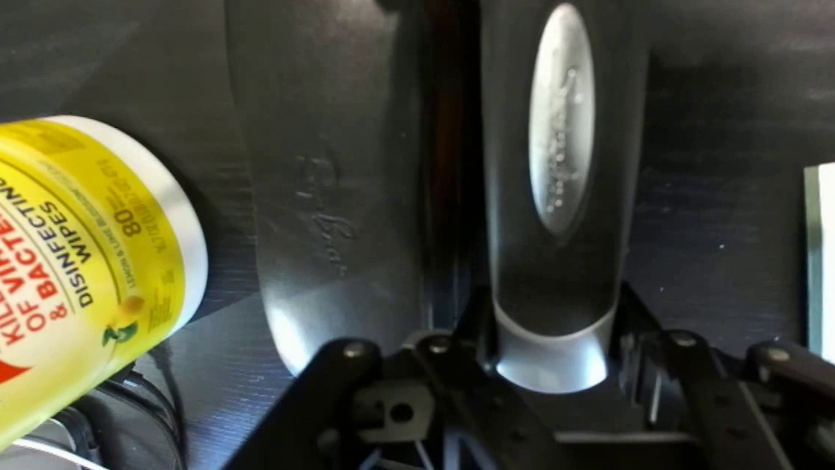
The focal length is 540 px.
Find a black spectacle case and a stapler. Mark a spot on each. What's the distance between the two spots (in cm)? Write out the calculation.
Black spectacle case: at (337, 181), depth ≈ 16.3 cm
Stapler: at (559, 197), depth ≈ 12.6 cm
Gap in the image plane ≈ 6.0 cm
Depth gap = 16.3 − 12.6 = 3.7 cm
Distance = √(gap in the image plane² + depth gap²) = √(6.0² + 3.7²) = 7.0 cm
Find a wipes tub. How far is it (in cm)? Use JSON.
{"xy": [83, 271], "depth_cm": 18.1}
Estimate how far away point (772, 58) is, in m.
0.162
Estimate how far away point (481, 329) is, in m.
0.139
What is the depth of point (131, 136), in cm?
23.0
